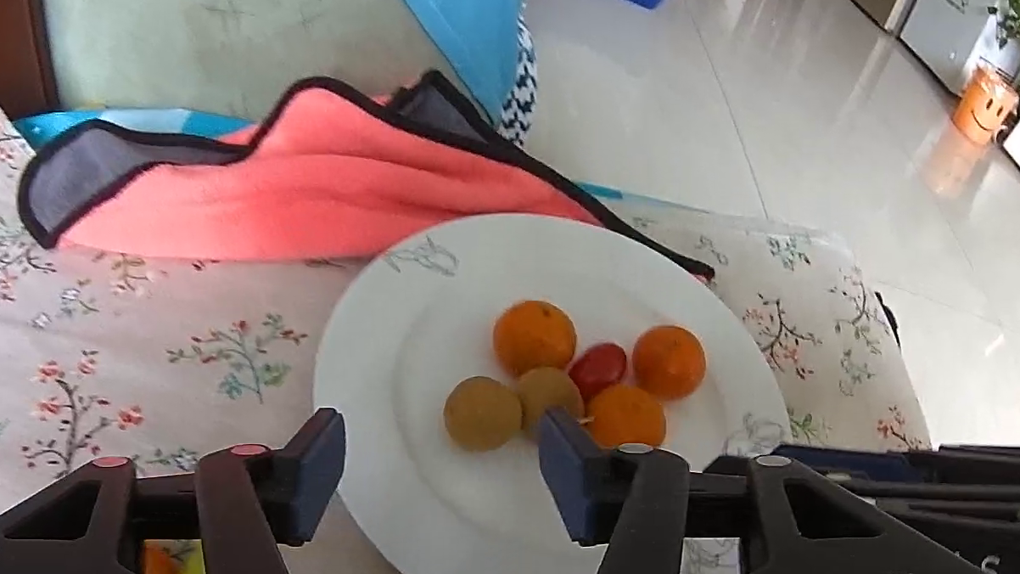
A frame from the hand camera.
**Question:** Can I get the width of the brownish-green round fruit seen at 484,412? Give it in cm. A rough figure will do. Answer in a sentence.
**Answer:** The brownish-green round fruit seen at 484,412 has a width of 3cm.

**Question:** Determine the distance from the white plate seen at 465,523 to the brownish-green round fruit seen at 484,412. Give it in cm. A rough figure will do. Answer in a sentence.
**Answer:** In the real scene, the white plate seen at 465,523 and the brownish-green round fruit seen at 484,412 are separated by 4cm, point to point.

